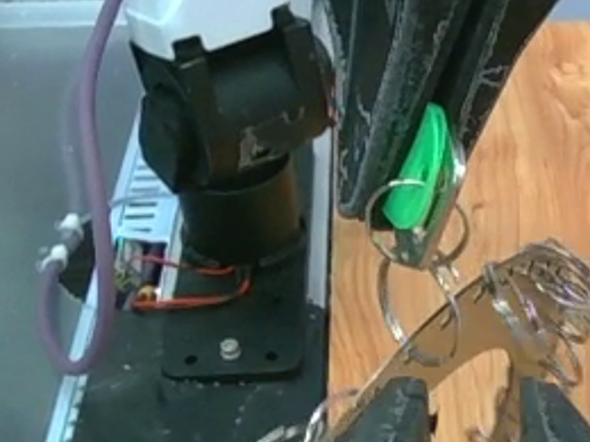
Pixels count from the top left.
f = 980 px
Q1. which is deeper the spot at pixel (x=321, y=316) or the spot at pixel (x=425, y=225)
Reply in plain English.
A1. That would be the spot at pixel (x=321, y=316).

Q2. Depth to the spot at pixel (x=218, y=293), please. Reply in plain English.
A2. About 0.537 metres.

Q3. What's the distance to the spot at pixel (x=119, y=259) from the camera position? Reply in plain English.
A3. Maybe 0.574 metres.

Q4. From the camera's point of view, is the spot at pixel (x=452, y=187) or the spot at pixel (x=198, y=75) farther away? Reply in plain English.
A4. That's the spot at pixel (x=198, y=75).

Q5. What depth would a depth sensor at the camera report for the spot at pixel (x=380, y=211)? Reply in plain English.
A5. 0.174 metres or so.

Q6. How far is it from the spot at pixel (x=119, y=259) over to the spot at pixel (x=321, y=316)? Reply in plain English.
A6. Approximately 0.123 metres.

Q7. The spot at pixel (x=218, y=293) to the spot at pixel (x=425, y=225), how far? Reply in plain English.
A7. About 0.370 metres.

